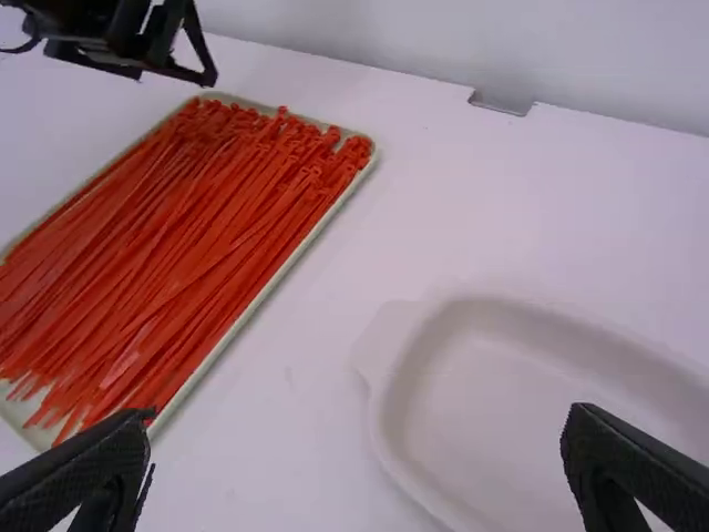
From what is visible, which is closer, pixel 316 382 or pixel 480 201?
pixel 316 382

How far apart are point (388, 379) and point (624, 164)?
307 millimetres

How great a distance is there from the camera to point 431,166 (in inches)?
16.51

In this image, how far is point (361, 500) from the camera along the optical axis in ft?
0.85

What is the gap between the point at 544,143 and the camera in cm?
42.0

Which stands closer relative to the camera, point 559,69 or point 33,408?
point 33,408

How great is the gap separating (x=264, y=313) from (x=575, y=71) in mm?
389

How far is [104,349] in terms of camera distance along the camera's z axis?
0.33m

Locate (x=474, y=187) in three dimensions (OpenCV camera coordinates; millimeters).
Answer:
(108, -76, 396)

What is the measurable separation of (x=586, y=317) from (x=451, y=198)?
16.5cm

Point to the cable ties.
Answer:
(167, 266)

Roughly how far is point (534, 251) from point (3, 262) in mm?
475

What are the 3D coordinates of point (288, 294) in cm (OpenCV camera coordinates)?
(-5.4, 1.9, 35.2)

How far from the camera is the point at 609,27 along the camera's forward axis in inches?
15.55

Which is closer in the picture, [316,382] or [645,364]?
[645,364]

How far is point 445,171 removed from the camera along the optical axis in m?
0.41

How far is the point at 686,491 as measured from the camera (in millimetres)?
61

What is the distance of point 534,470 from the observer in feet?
0.83

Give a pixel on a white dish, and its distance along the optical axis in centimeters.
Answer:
(532,388), 28.1 centimeters
